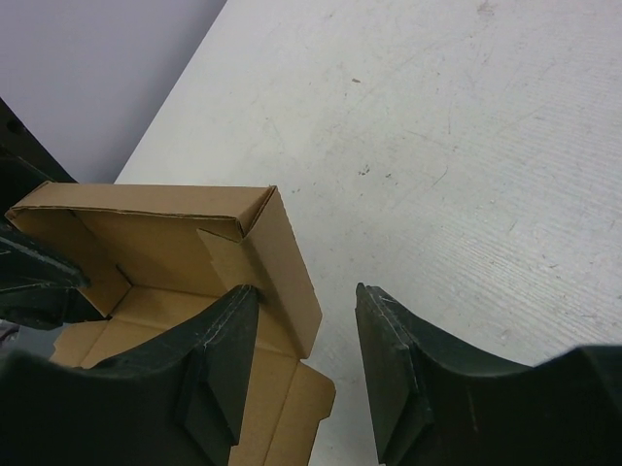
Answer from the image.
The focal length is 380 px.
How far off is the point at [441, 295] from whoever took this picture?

Approximately 26.8 cm.

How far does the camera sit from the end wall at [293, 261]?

Approximately 15.3 cm.

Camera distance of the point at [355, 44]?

Approximately 41.4 cm.

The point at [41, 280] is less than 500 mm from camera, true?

Yep.

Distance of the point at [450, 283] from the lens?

Approximately 26.7 cm.

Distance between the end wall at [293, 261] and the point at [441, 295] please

Approximately 15.5 cm.

